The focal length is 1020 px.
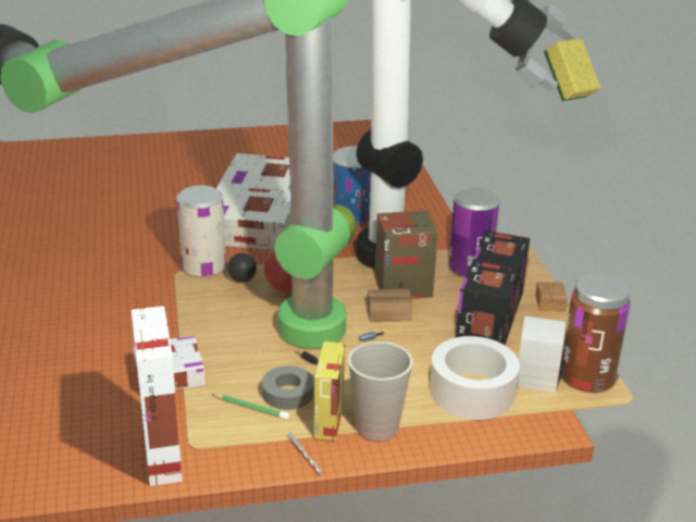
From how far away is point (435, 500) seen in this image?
2.19 metres

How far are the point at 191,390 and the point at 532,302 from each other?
50.6 centimetres

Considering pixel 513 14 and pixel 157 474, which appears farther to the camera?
pixel 513 14

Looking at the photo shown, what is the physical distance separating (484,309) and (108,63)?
0.56 metres

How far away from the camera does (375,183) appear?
4.858 feet

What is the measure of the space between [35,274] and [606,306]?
0.82 meters

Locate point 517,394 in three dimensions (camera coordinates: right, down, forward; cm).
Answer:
(21.2, 16.7, 128.2)

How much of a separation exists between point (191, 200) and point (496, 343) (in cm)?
47.7

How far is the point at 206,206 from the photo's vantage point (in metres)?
1.44

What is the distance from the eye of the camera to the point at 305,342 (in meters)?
1.35

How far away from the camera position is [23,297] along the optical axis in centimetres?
145.0

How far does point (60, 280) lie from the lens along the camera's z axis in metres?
1.49

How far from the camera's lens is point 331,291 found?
1346 mm

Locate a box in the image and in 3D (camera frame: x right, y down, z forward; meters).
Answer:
(493, 287), at (0.188, 0.034, 1.323)

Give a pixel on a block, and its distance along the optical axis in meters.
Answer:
[541,353], 1.263 meters

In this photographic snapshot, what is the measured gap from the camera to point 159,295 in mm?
1463

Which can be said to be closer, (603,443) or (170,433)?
(170,433)

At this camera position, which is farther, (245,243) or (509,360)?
(245,243)

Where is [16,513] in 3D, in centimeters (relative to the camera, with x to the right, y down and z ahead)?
(-35.4, 27.0, 108.9)

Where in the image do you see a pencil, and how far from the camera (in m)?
[252,406], 1.241 m
